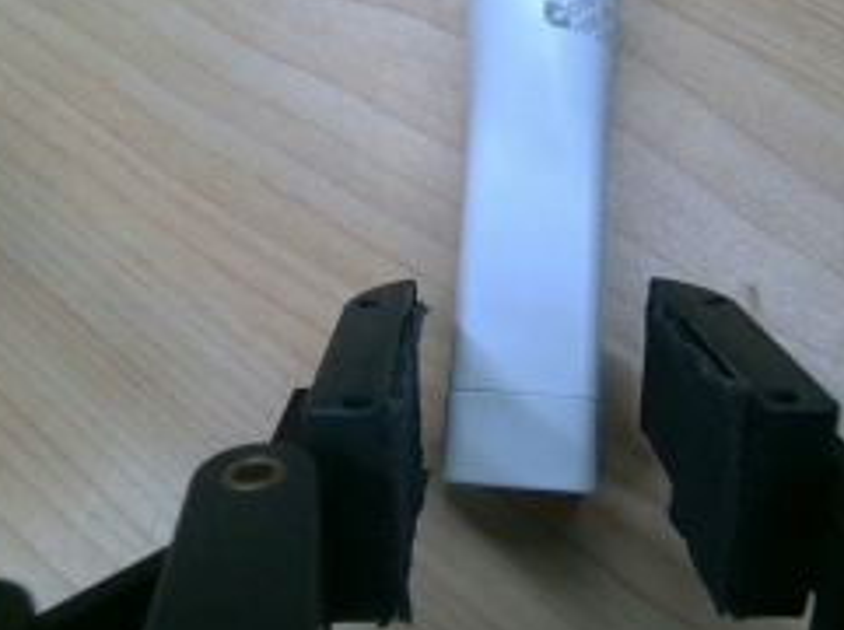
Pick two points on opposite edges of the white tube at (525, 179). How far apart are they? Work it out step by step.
Real span ≈ 1.8 cm
Opposite edges: (469, 177), (601, 183)
Apparent span = √((601 − 469)² + (183 − 177)²) = 132 px
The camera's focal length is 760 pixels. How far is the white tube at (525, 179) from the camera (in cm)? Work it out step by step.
Depth = focal length × real span ÷ apparent span = 760 × 1.8 ÷ 132 = 10.4 cm
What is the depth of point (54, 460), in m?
0.12
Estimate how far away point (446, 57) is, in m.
0.13
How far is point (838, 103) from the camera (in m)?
0.13
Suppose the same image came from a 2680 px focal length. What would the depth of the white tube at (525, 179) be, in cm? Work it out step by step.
Depth = focal length × real span ÷ apparent span = 2680 × 1.8 ÷ 132 = 36.5 cm
